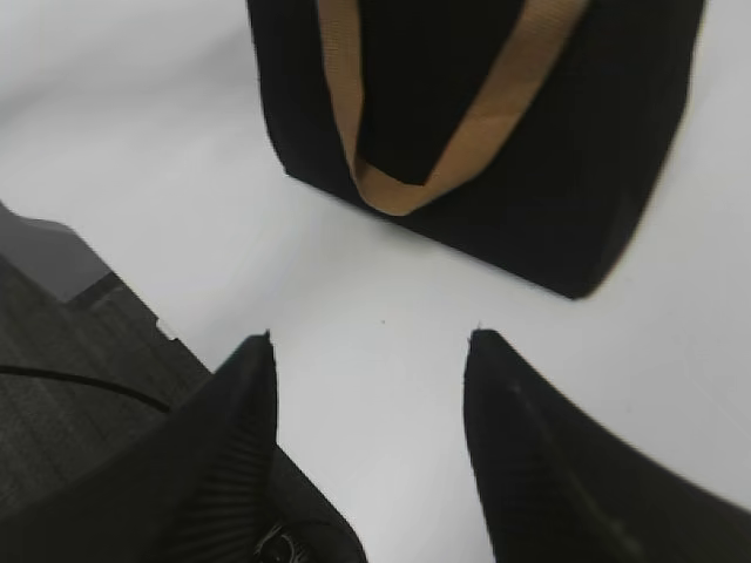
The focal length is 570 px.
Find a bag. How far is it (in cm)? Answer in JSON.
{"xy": [505, 128], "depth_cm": 30.5}
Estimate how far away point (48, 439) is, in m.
1.15
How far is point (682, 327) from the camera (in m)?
0.35
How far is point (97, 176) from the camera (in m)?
0.48
